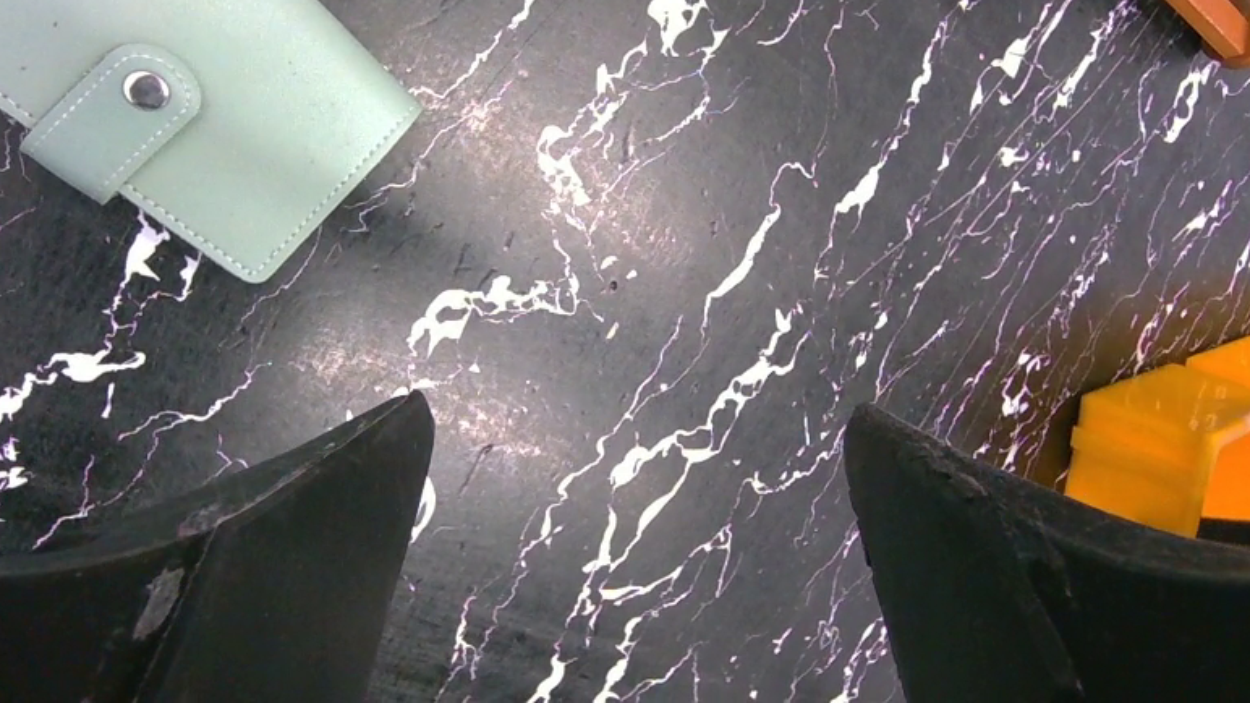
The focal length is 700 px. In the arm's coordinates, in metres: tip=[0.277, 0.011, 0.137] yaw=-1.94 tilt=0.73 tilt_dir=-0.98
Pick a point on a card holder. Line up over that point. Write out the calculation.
Card holder: at (209, 107)
Going straight down, the gripper lands at: (481, 279)
Error right in the picture ≈ -0.076 m
Error up in the picture ≈ 0.060 m
Picture right, in the arm's axes = (cos(yaw), sin(yaw)) = (cos(-1.94), sin(-1.94)) = (-0.361, -0.933)
Picture up, in the arm's axes = (-sin(yaw), cos(yaw)) = (0.933, -0.361)
Move = error right × picture right + error up × picture up = -0.076 × (-0.361, -0.933) + 0.060 × (0.933, -0.361) = (0.083, 0.049) m
Target = tip + move = (0.277, 0.011) + (0.083, 0.049) = (0.360, 0.060) m
Length of the move = √(0.083² + 0.049²) = 0.096 m
Lined up already (within 0.02 m)? 0.096 ≥ 0.02, so no
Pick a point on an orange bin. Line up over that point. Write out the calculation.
Orange bin: at (1207, 439)
Going straight down, the gripper lands at: (481, 279)
Error right in the picture ≈ 0.379 m
Error up in the picture ≈ -0.114 m
Picture right, in the arm's axes = (cos(yaw), sin(yaw)) = (cos(-1.94), sin(-1.94)) = (-0.361, -0.933)
Picture up, in the arm's axes = (-sin(yaw), cos(yaw)) = (0.933, -0.361)
Move = error right × picture right + error up × picture up = 0.379 × (-0.361, -0.933) + (-0.114) × (0.933, -0.361) = (-0.243, -0.312) m
Target = tip + move = (0.277, 0.011) + (-0.243, -0.312) = (0.034, -0.301) m
Length of the move = √((-0.243)² + (-0.312)²) = 0.395 m
Lined up already (within 0.02 m)? 0.395 ≥ 0.02, so no
